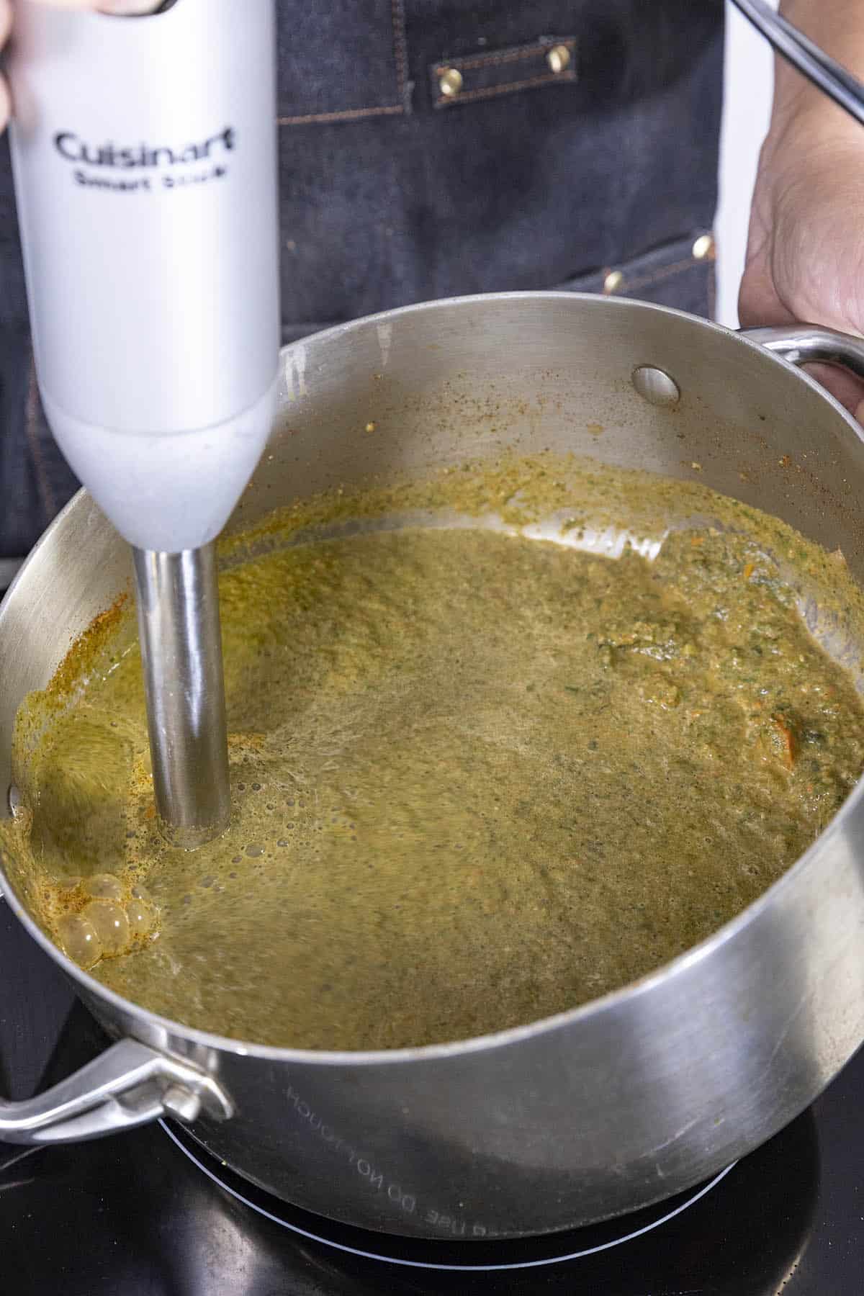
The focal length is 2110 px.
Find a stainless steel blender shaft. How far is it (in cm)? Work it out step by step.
Pixel: (184, 690)
Edge pixels: (173, 555), (194, 845)
Span in pixels = sqrt((194 - 173)**2 + (845 - 555)**2) = 291 px
True span ~ 9.0 cm
Depth = focal length * true span / span in pixels = 2110 * 9.0 / 291 = 65.3 cm
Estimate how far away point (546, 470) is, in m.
0.88
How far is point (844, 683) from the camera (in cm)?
79.0
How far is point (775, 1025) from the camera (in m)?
0.59
